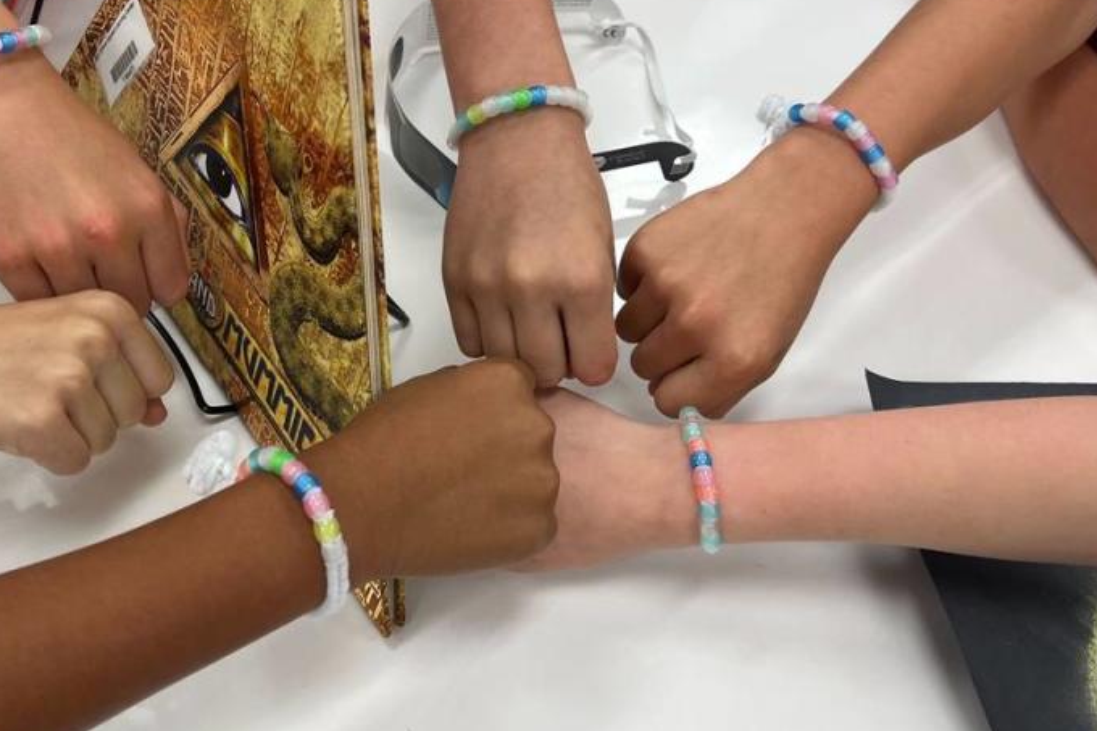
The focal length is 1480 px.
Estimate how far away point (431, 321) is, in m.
0.632
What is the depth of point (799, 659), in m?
0.556
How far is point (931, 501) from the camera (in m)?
0.556
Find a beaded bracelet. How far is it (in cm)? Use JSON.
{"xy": [313, 512], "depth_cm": 47.6}
